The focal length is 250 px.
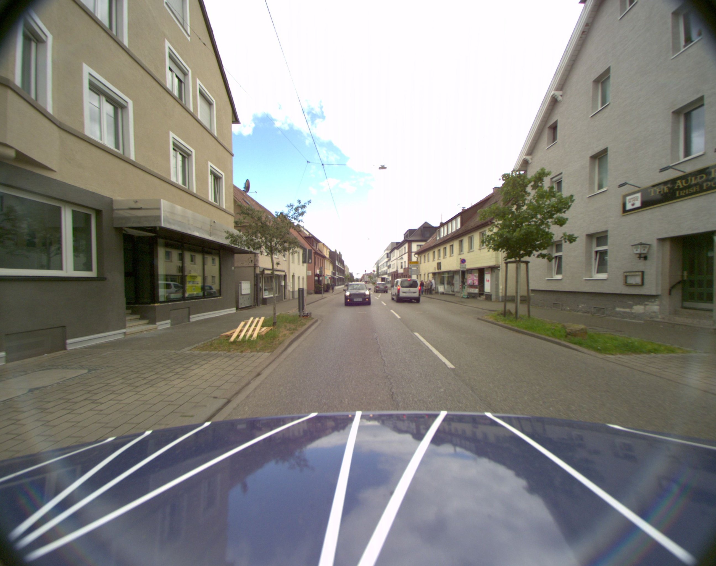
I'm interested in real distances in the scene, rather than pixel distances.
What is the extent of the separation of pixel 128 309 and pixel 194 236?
117 inches

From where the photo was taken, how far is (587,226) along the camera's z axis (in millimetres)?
10339

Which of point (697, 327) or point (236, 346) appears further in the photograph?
point (697, 327)

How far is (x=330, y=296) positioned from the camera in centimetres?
2992

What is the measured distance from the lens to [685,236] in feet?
23.6

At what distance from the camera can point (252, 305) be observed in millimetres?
15471

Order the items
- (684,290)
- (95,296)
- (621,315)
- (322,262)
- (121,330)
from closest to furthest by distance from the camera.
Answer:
1. (95,296)
2. (121,330)
3. (684,290)
4. (621,315)
5. (322,262)

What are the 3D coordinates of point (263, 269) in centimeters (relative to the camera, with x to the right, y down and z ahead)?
(-596, -101, 1569)

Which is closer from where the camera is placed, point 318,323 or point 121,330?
point 121,330

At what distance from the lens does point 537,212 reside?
818cm

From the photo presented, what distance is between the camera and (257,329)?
8.49 metres

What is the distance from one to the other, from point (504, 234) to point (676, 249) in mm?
4866

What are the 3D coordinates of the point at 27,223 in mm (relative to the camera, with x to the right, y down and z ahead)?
(-8325, -1570, 6302)

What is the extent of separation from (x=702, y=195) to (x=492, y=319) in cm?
635

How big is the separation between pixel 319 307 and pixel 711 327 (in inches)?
628

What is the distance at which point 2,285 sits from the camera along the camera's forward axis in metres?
4.59

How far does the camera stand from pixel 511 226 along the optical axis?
9762 mm

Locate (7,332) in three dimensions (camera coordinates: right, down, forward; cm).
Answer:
(-636, 83, 454)

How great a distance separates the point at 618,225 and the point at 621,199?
90 cm

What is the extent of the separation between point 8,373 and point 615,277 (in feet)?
53.8

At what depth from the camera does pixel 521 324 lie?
8.71 m

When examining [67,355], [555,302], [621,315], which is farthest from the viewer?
[555,302]
